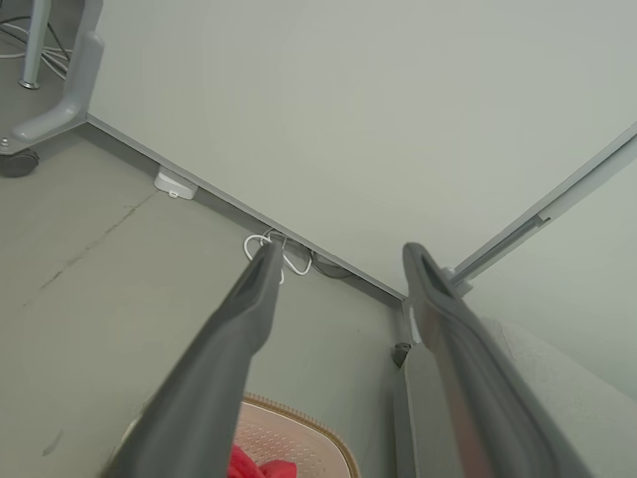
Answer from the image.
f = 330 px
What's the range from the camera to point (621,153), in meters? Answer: 0.618 m
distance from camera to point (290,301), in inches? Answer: 31.3 in
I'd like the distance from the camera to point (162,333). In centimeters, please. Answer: 58.9 cm
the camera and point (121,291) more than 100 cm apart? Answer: Nope
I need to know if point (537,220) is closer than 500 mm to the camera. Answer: Nope
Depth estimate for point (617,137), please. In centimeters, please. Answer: 60.2 cm
